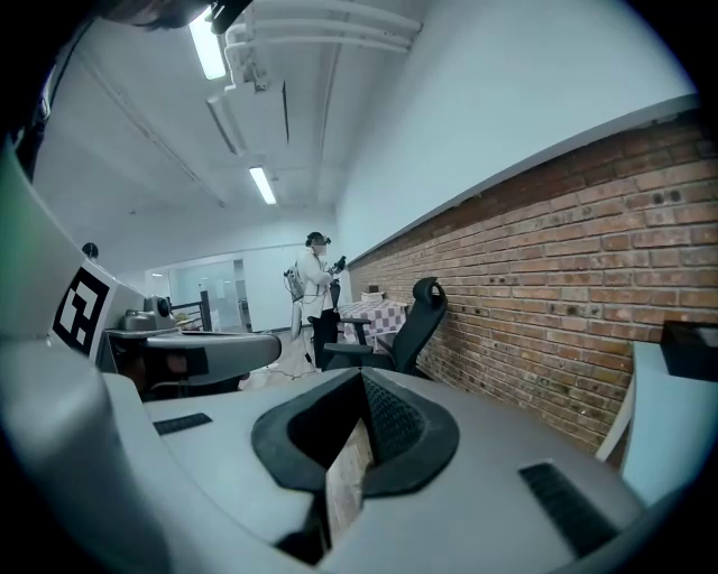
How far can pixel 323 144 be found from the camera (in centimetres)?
208.0

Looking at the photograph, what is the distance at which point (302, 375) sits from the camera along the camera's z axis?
1.86m

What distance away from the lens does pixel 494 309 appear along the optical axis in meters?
0.76

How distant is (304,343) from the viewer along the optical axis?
295.6cm

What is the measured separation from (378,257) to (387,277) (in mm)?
339

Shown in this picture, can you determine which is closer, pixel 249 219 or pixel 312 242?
pixel 312 242

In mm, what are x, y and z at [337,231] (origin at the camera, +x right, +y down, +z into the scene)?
(-623, -1384, 4163)

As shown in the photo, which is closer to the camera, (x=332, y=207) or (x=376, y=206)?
(x=376, y=206)

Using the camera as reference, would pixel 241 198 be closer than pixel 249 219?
Yes

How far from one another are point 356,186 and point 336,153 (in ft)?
2.52

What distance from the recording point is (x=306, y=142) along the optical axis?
205.1 cm

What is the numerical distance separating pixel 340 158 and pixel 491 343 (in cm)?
320.7

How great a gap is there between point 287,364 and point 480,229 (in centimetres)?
257.6

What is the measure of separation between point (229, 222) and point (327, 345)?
452.0 centimetres

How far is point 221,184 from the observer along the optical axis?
2513 mm

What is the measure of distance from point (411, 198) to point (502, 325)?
102.1cm

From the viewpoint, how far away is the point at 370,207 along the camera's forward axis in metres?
1.90

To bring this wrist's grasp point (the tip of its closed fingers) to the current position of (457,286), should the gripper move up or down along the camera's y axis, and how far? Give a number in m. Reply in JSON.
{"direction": "up", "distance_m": 0.047}

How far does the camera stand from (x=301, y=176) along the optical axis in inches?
111.78

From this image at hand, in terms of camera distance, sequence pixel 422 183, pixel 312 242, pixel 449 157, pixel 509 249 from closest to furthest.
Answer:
pixel 509 249 → pixel 449 157 → pixel 422 183 → pixel 312 242

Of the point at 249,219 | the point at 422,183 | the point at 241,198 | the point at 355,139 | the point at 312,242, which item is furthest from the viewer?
the point at 249,219

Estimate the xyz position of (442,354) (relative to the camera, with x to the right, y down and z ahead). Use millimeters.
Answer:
(640, 549, 1200)

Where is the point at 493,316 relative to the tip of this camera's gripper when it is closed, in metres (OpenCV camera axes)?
(0.724, 0.118, 0.667)

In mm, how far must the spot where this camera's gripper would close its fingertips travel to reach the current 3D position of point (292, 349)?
3041

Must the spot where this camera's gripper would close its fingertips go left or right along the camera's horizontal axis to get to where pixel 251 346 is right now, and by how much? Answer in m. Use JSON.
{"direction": "left", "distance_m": 0.072}

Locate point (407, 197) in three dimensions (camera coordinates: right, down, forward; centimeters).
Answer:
(35.4, -67.0, 117.7)

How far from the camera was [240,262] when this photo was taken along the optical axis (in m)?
3.63
